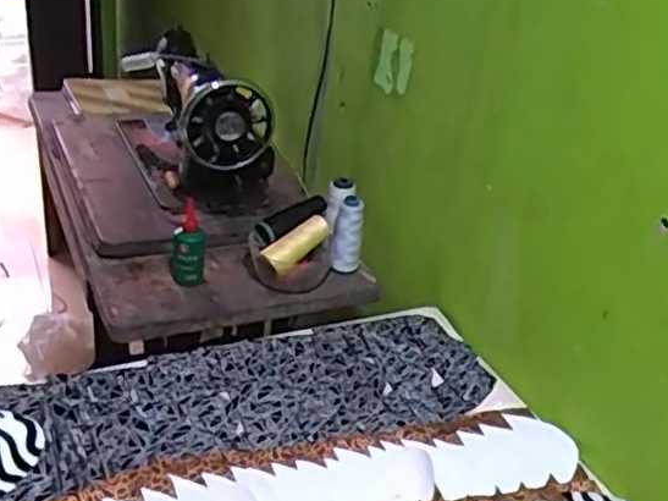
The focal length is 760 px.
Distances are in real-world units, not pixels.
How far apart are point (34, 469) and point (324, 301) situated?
19.11 inches

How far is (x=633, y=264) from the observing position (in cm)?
74.3

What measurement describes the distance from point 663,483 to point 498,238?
1.115 feet

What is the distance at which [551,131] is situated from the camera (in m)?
0.839

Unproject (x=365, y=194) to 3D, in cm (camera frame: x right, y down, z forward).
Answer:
(5.4, -9.3, 128.6)

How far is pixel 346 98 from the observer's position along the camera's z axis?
1270 mm

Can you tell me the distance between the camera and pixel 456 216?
1063 mm

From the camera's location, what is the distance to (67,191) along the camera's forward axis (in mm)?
1357

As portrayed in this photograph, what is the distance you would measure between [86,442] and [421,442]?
351 millimetres

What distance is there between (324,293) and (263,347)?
18.9cm

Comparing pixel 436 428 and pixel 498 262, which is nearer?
pixel 436 428

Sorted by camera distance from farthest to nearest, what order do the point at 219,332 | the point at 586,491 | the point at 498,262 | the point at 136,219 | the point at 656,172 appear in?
1. the point at 136,219
2. the point at 219,332
3. the point at 498,262
4. the point at 586,491
5. the point at 656,172

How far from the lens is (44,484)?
708 mm

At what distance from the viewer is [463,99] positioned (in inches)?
40.34

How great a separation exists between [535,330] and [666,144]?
280mm

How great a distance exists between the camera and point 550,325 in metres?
0.856

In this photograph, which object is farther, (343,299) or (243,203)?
(243,203)

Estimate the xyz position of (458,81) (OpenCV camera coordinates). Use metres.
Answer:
(0.168, -0.227, 1.025)

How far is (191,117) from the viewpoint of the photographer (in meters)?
1.135

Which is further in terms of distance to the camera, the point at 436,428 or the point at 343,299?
the point at 343,299

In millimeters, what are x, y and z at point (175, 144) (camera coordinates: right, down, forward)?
(-292, -194, 1415)

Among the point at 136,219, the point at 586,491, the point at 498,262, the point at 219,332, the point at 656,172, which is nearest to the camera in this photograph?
the point at 656,172

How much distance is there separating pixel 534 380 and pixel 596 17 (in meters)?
0.407
